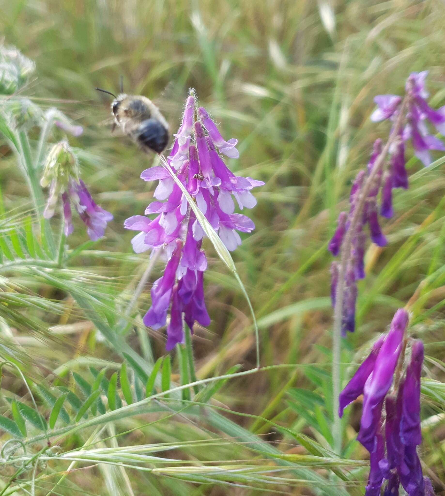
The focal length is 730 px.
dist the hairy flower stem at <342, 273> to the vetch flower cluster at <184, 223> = 4.5 centimeters.
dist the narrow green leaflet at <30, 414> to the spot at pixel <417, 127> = 13.0 centimeters.
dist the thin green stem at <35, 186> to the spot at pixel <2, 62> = 3.7 centimeters.
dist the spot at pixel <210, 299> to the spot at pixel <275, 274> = 2.7 centimeters.
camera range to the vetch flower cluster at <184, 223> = 18.1 centimeters.
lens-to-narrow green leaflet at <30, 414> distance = 17.8 centimeters.
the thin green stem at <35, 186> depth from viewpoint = 21.3 centimeters.
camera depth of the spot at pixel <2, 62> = 21.2 centimeters.
